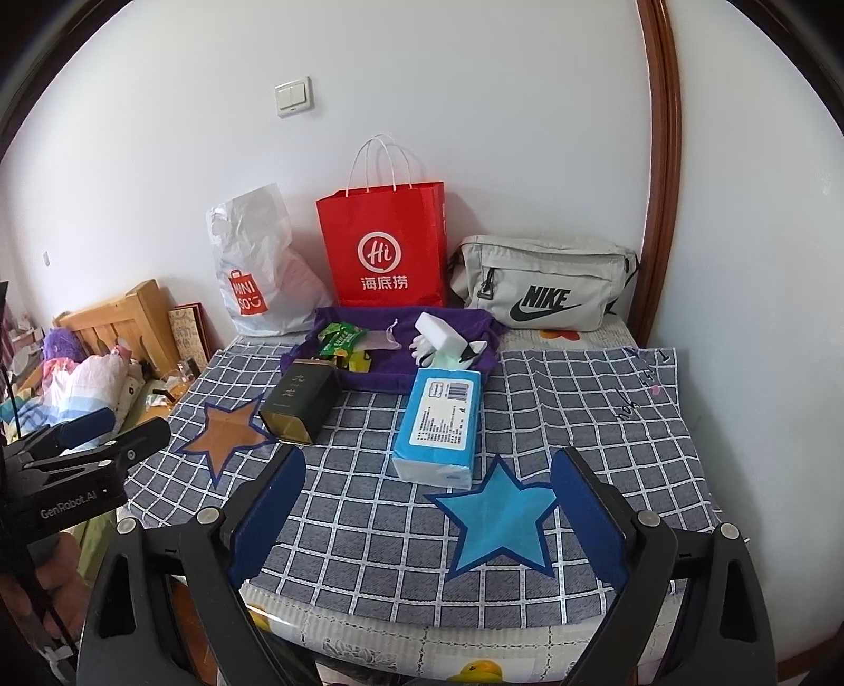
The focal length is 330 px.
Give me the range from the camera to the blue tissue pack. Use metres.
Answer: 0.362
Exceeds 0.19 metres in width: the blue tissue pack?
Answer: No.
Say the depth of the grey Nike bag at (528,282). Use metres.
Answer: 0.577
